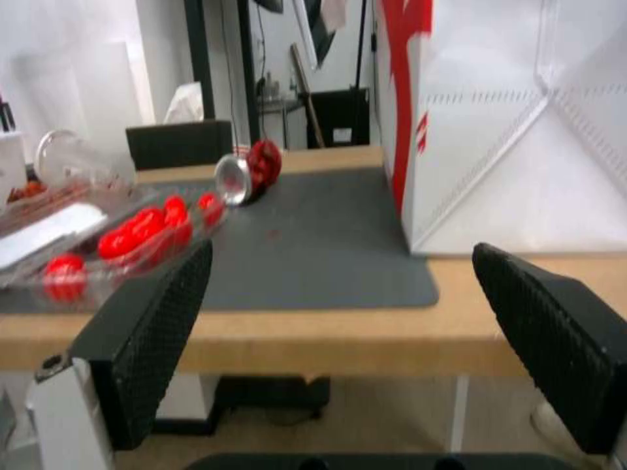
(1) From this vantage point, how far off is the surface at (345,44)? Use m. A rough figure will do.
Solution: 2.56
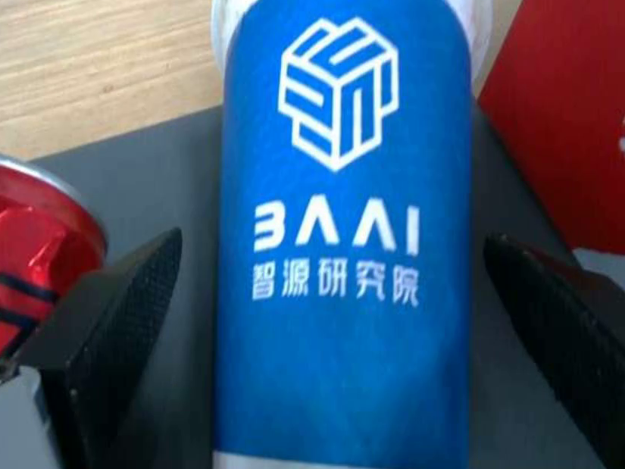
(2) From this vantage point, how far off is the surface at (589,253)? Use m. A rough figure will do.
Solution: 0.14
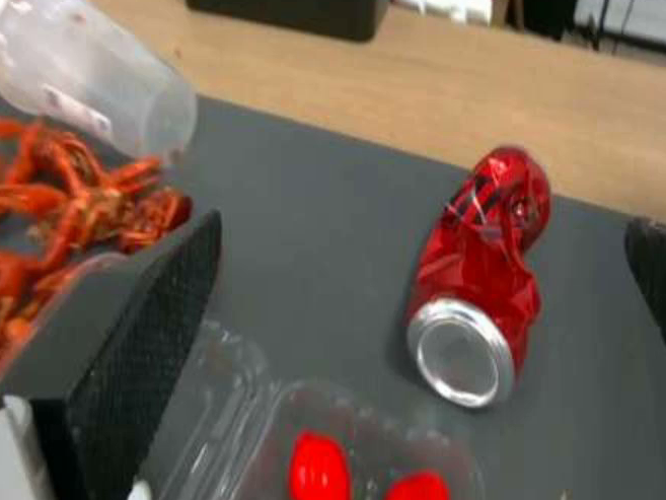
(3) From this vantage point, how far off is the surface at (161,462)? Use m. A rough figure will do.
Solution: 0.23
